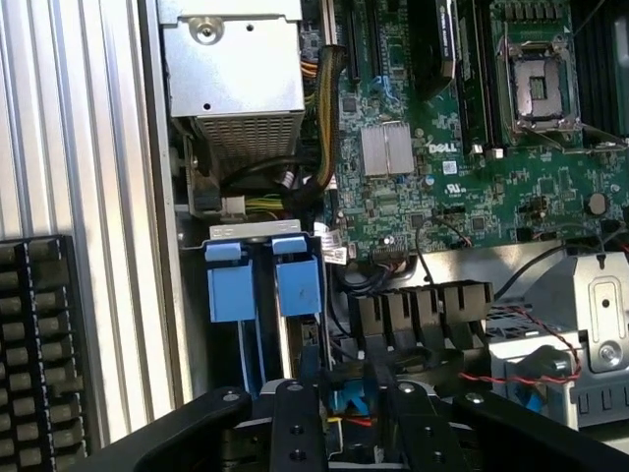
depth to pixel x=256, y=374 (millimeters) ... 224
closest to lens, pixel x=606, y=395 or pixel x=105, y=134 ... pixel x=606, y=395
distance pixel x=105, y=134 to pixel x=543, y=240 (millimeters) ... 411
range delta pixel x=89, y=422 minus pixel x=532, y=403 (millimeters) ... 92
d(pixel x=89, y=422, pixel x=256, y=374) (millimeters) ... 191
depth of pixel x=543, y=240 (millimeters) ... 363
depth reading for pixel x=446, y=147 (millimeters) ... 351
